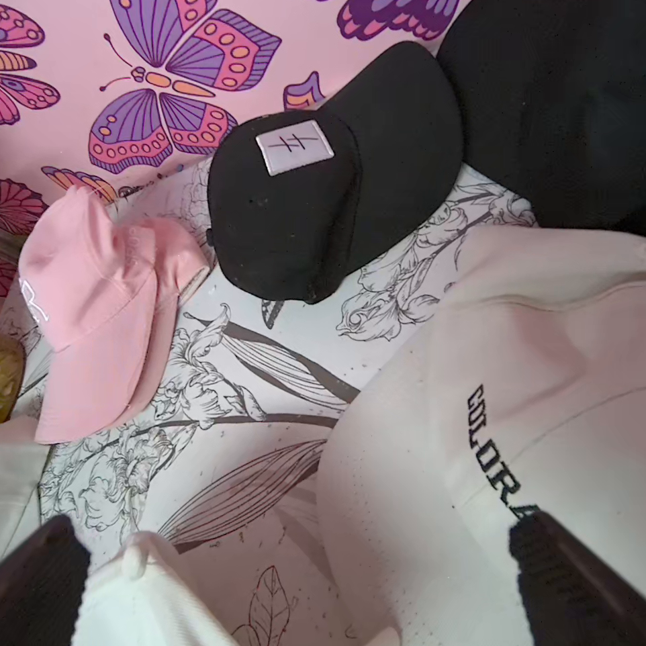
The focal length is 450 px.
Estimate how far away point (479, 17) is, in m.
0.322
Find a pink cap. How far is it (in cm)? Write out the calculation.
Pixel: (89, 287)
Opposite edges: (83, 187), (97, 430)
Span in pixels = √((97 - 83)² + (430 - 187)²) = 243 px
Real span ≈ 19.9 cm
Distance = focal length × real span / span in pixels = 450 × 19.9 / 243 = 36.9 cm
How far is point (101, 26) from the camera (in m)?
0.421
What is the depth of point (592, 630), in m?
0.072
